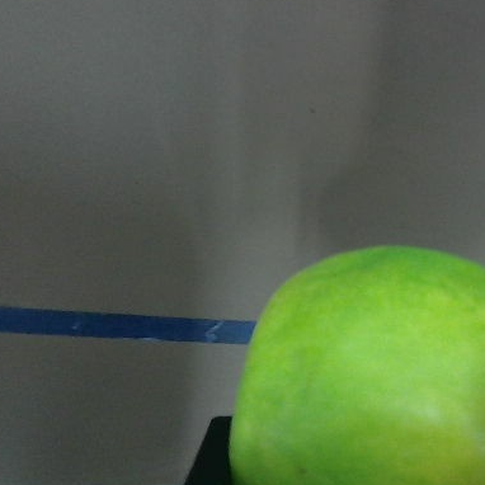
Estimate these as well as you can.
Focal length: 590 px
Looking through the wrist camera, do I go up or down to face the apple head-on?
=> Up
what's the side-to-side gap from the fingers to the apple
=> 0.6 cm to the right
